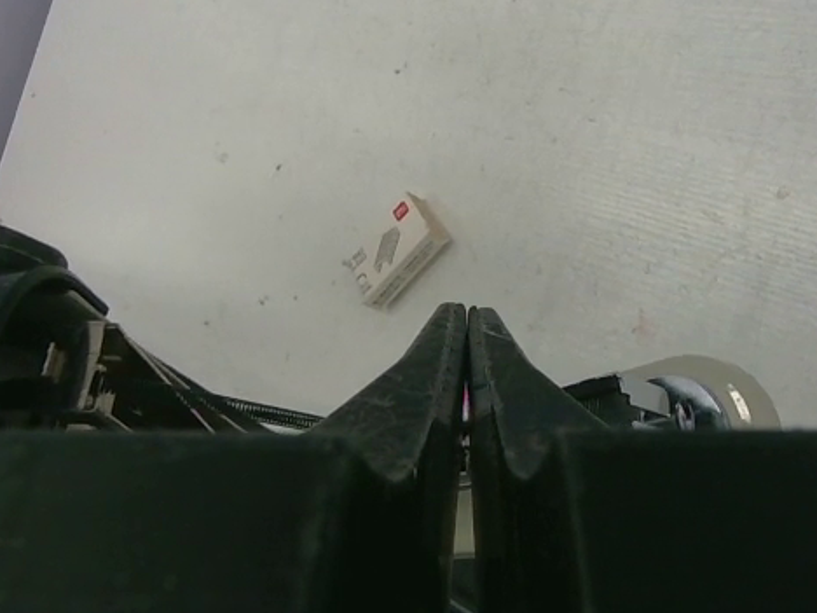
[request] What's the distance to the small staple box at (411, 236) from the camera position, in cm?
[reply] 33.7
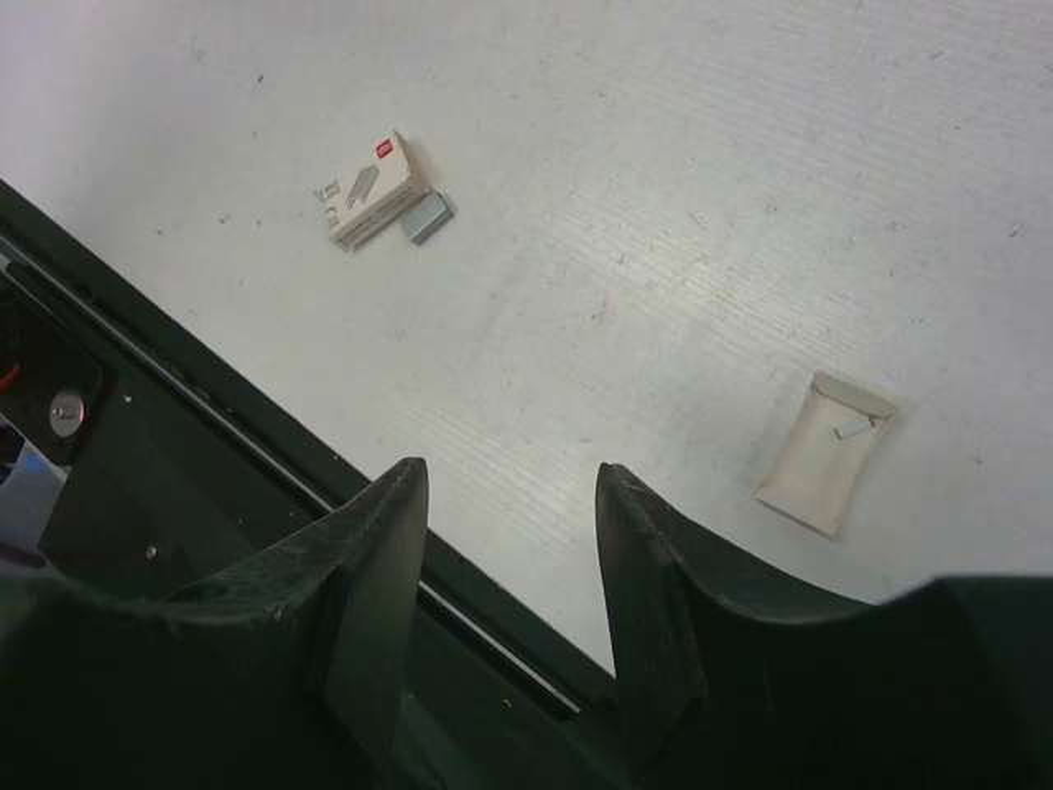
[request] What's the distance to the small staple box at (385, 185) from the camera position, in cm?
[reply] 30.0
